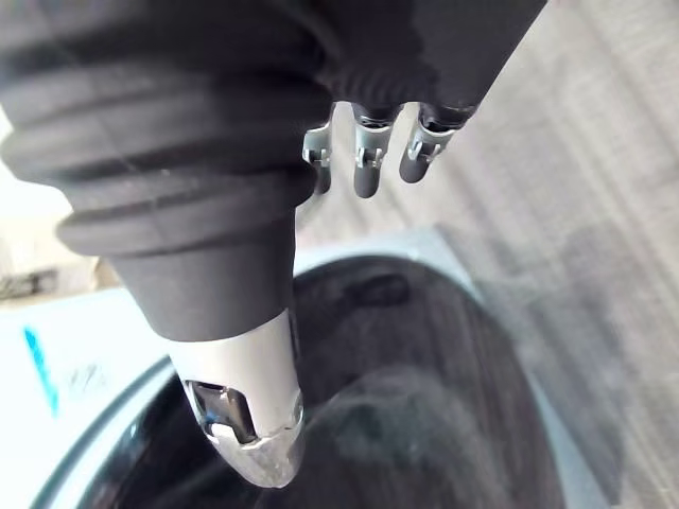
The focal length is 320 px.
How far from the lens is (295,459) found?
0.089 m

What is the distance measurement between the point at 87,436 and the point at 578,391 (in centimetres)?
61.2

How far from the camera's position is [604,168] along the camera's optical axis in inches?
16.17

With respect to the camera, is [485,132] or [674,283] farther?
[485,132]

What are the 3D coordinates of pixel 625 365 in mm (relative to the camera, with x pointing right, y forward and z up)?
(416, 443, -141)

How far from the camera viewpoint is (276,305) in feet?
0.242

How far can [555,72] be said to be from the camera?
16.48 inches

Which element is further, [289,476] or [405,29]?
[289,476]

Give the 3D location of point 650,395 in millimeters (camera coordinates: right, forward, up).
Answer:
(445, 431, -180)

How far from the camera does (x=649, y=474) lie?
0.448 meters

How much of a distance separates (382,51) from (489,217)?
20.10 inches

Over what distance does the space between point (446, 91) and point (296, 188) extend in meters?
0.058

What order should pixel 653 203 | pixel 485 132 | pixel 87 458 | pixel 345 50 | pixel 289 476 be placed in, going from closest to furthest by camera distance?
pixel 345 50
pixel 289 476
pixel 87 458
pixel 653 203
pixel 485 132

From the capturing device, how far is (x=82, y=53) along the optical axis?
0.043 metres

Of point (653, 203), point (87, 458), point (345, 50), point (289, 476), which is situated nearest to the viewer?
point (345, 50)

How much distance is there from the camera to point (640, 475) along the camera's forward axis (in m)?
0.456

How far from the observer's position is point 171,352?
0.070 meters

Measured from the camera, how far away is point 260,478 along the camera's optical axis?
85 millimetres

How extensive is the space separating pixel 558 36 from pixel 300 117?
0.530 meters

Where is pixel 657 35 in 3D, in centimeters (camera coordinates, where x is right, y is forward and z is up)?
(37.1, 34.4, 26.1)

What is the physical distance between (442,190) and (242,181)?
0.557 meters

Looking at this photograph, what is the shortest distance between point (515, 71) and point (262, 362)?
1.806 ft

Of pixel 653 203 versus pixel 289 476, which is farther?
pixel 653 203
